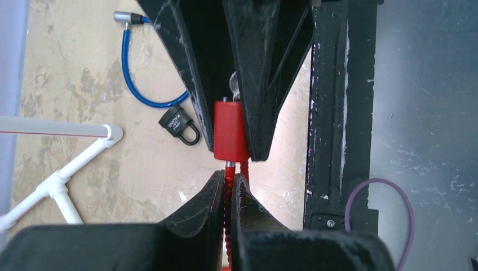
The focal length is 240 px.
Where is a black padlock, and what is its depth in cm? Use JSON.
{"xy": [175, 121], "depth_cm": 49.3}
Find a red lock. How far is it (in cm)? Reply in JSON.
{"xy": [231, 149], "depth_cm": 12.1}
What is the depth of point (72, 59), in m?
0.579
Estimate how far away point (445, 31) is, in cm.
42.6
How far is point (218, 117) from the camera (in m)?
0.121
